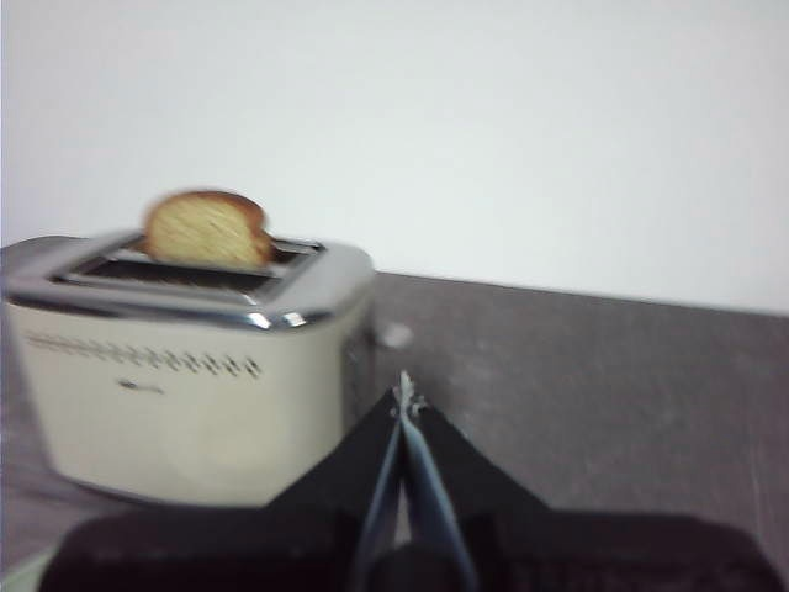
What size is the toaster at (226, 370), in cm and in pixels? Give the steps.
Physical size ~ 24.4 cm
Opposite edges: (22, 362), (371, 377)
Size in pixels = sqrt((371 - 22)**2 + (377 - 362)**2) = 349 px
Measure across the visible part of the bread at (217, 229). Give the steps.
Physical size ~ 8.7 cm
Opposite edges: (146, 229), (263, 229)
Size in pixels = 263 - 146 = 117 px
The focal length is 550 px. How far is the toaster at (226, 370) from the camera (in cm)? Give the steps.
Distance = focal length * physical size / size in pixels = 550 * 24.4 / 349 = 38.5 cm
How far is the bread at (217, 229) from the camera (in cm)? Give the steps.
Distance = focal length * physical size / size in pixels = 550 * 8.7 / 117 = 40.9 cm
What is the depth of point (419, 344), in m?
0.655
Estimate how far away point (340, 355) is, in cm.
36.8
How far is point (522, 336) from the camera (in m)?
0.674
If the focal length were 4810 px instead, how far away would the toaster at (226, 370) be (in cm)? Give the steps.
Distance = focal length * physical size / size in pixels = 4810 * 24.4 / 349 = 336.3 cm
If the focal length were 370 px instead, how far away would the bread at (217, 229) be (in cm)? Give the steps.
Distance = focal length * physical size / size in pixels = 370 * 8.7 / 117 = 27.5 cm
